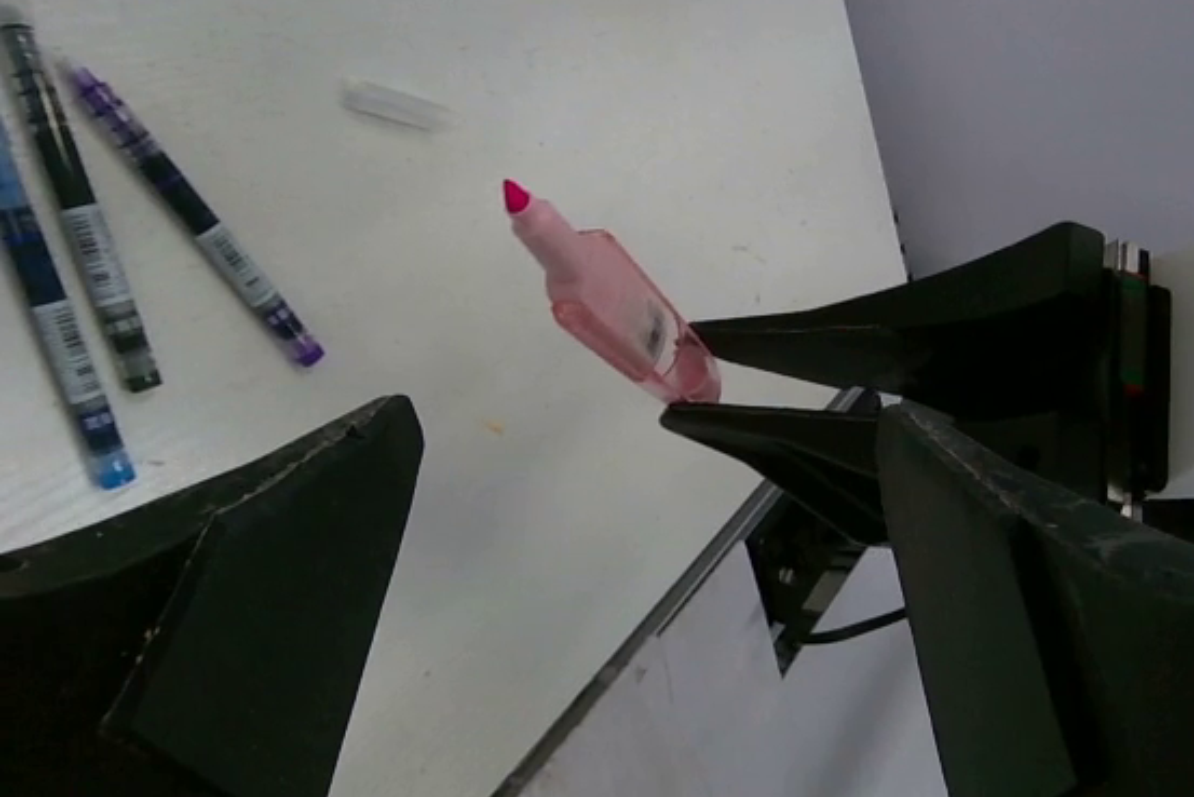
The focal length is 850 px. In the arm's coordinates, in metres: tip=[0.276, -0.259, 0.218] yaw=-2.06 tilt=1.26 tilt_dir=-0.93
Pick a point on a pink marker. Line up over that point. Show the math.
Pink marker: at (607, 303)
Where the gripper would land: (160, 430)
Offset right in the image: about 0.040 m
Offset up in the image: about 0.031 m
Image right, in the arm's axes = (cos(yaw), sin(yaw)) = (cos(-2.06), sin(-2.06)) = (-0.470, -0.883)
Image up, in the arm's axes = (-sin(yaw), cos(yaw)) = (0.883, -0.470)
Move = offset right * image right + offset up * image up = 0.040 * (-0.470, -0.883) + 0.031 * (0.883, -0.470) = (0.009, -0.050) m
Target = tip + move = (0.276, -0.259) + (0.009, -0.050) = (0.285, -0.309) m
Distance to move = sqrt(0.009^2 + (-0.050)^2) = 0.051 m
Lined up already (within 0.02 m)? 0.051 >= 0.02, so no
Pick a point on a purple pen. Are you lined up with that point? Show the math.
Purple pen: at (102, 104)
Where the gripper would land: (160, 430)
Offset right in the image: about -0.030 m
Offset up in the image: about 0.097 m
Image right, in the arm's axes = (cos(yaw), sin(yaw)) = (cos(-2.06), sin(-2.06)) = (-0.470, -0.883)
Image up, in the arm's axes = (-sin(yaw), cos(yaw)) = (0.883, -0.470)
Move = offset right * image right + offset up * image up = -0.030 * (-0.470, -0.883) + 0.097 * (0.883, -0.470) = (0.100, -0.019) m
Target = tip + move = (0.276, -0.259) + (0.100, -0.019) = (0.376, -0.278) m
Distance to move = sqrt(0.100^2 + (-0.019)^2) = 0.102 m
Lined up (within 0.02 m)? 0.102 >= 0.02, so no
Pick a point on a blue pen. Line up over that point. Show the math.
Blue pen: at (55, 320)
Where the gripper would land: (160, 430)
Offset right in the image: about -0.034 m
Offset up in the image: about 0.030 m
Image right, in the arm's axes = (cos(yaw), sin(yaw)) = (cos(-2.06), sin(-2.06)) = (-0.470, -0.883)
Image up, in the arm's axes = (-sin(yaw), cos(yaw)) = (0.883, -0.470)
Move = offset right * image right + offset up * image up = -0.034 * (-0.470, -0.883) + 0.030 * (0.883, -0.470) = (0.042, 0.016) m
Target = tip + move = (0.276, -0.259) + (0.042, 0.016) = (0.318, -0.243) m
Distance to move = sqrt(0.042^2 + 0.016^2) = 0.045 m
Lined up already (within 0.02 m)? 0.045 >= 0.02, so no
